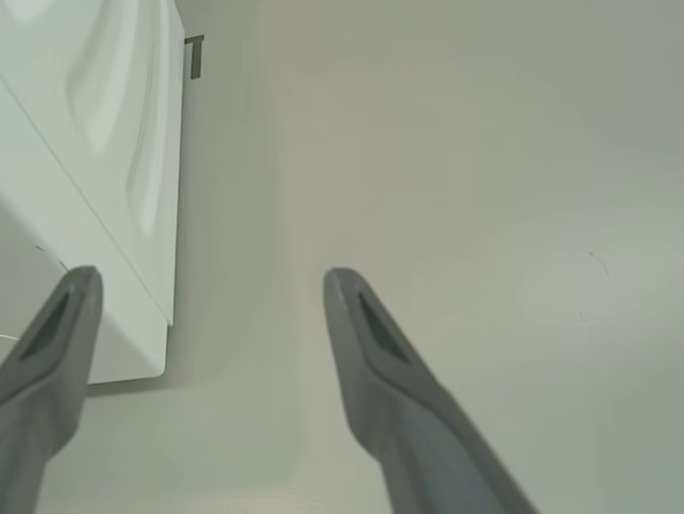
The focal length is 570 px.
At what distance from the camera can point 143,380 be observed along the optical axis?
44.6cm

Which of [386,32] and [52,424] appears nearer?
[52,424]

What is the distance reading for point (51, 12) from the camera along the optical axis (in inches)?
12.07

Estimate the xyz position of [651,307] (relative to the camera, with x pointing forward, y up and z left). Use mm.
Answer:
(460, -37, -210)

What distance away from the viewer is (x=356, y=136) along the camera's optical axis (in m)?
0.602

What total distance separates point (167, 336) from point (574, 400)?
0.304 metres

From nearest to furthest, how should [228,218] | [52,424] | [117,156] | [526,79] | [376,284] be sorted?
[52,424], [117,156], [376,284], [228,218], [526,79]

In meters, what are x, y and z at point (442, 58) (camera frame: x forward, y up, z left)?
(0.663, 0.213, -0.102)

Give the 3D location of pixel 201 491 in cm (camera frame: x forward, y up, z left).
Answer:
(39.0, -16.9, 9.9)

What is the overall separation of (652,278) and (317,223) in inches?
9.99

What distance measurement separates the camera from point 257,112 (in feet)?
2.124

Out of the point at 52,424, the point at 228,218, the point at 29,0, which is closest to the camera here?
the point at 52,424

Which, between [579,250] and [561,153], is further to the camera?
[561,153]

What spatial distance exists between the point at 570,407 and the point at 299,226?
0.256 meters

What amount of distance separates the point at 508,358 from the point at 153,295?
0.859ft

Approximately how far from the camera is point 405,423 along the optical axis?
8.4cm

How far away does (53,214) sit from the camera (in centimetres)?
27.0

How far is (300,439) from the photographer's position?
411 mm

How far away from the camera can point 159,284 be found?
1.433 ft

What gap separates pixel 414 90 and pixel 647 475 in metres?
0.409

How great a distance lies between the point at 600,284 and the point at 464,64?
0.957 feet

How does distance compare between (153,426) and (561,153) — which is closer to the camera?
(153,426)

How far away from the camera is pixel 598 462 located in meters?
0.394
